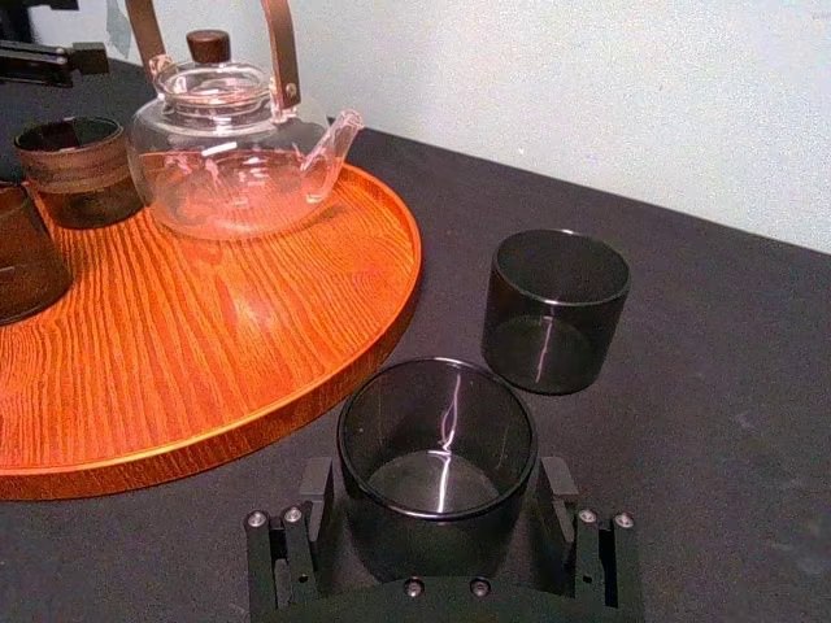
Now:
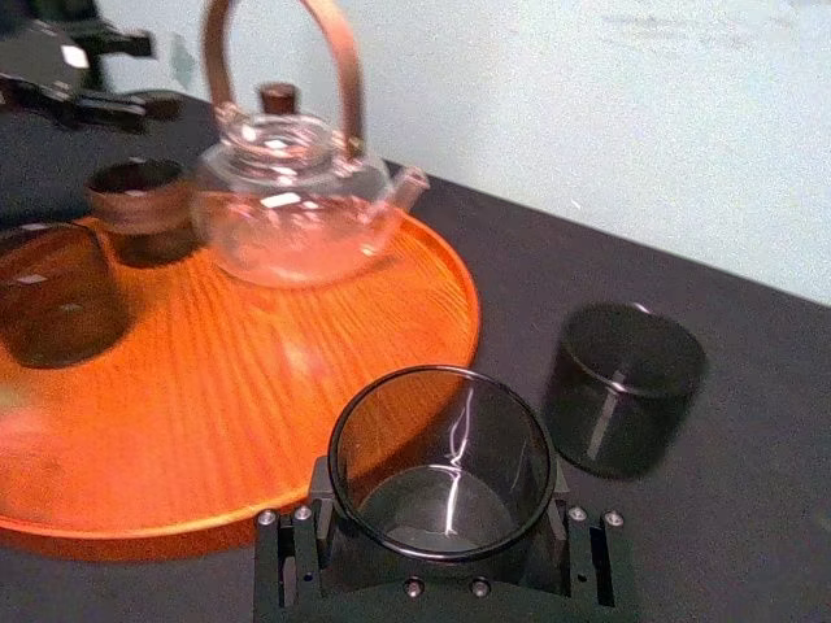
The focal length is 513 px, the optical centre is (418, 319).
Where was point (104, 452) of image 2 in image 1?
[46, 400]
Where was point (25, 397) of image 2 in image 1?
out of view
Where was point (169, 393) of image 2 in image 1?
[112, 344]
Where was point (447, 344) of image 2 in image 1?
[391, 284]
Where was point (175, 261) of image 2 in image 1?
[116, 220]
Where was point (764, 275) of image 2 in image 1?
[702, 210]
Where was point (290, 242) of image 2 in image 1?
[233, 195]
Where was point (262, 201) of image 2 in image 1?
[202, 154]
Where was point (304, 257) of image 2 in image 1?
[246, 207]
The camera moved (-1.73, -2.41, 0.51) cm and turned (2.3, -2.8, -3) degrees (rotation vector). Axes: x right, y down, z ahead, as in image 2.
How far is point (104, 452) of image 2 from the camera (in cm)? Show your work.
Same point in image 1: (46, 400)
Lens distortion: small
With the camera's turn undone = (46, 400) rotated by (-2.3, 2.8, 3) degrees = (77, 400)
Shift in y = 400 - 452 = -52 px
Pixels from centre = 400 - 319 = 81 px
Depth = (focal length * move down - pixels from centre * move ahead) / shift = (513 * (-2.41) - 81 * 0.51) / (-52) = (-1236.33 - 41.31) / (-52) = -1277.64 / (-52) = 24.6 cm
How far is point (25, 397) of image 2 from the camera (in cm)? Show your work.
Same point in image 1: out of view, so can't triangulate
Estimated depth: about 27.0 cm
